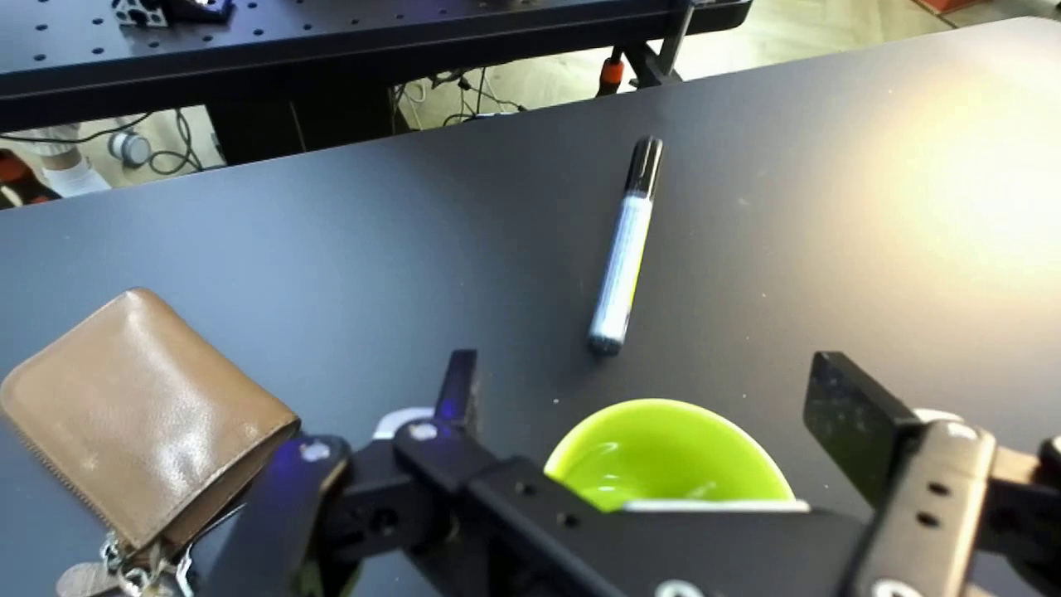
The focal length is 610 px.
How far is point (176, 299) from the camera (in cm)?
32.0
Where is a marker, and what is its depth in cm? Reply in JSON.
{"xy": [635, 214], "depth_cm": 36.6}
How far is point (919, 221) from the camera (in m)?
0.406
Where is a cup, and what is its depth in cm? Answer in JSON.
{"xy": [653, 448], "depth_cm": 22.4}
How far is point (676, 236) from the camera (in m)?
0.377
